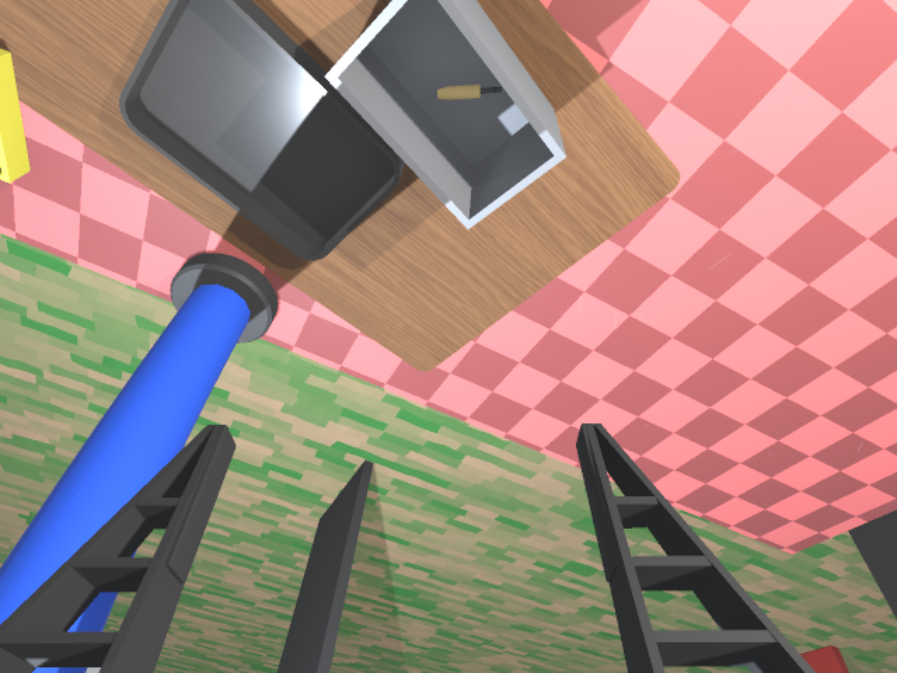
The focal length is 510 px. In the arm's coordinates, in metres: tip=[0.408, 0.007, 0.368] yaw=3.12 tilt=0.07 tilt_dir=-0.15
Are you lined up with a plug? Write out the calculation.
Plug: pixel (466, 91)
Where the gripper would land: (464, 69)
Error right in the image ≈ 0.001 m
Error up in the image ≈ -0.011 m
Image right, in the arm's axes = (cos(yaw), sin(yaw)) = (cos(3.12), sin(3.12)) = (-1.000, 0.022)
Image up, in the arm's axes = (-sin(yaw), cos(yaw)) = (-0.022, -1.000)
Move = error right × image right + error up × image up = 0.001 × (-1.000, 0.022) + (-0.011) × (-0.022, -1.000) = (-0.001, 0.011) m
New position = tip + move = (0.408, 0.007) + (-0.001, 0.011) = (0.407, 0.018) m
Distance to move = √((-0.001)² + 0.011²) = 0.011 m
Lined up (within 0.02 m)? 0.011 < 0.02, so yes
